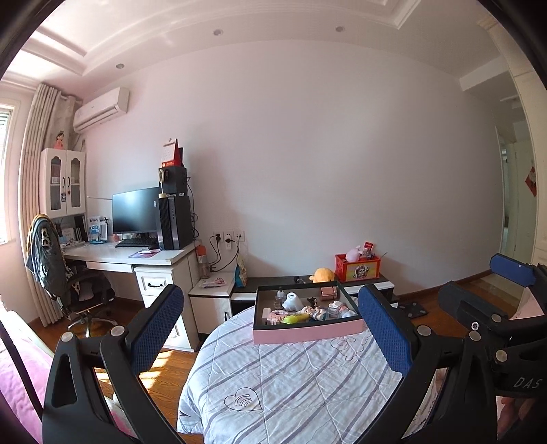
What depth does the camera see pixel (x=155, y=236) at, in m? 1.57 m
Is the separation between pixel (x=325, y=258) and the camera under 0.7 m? No
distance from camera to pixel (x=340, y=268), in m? 1.50 m
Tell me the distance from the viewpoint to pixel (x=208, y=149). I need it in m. 1.56 m
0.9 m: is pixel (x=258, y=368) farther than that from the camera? No
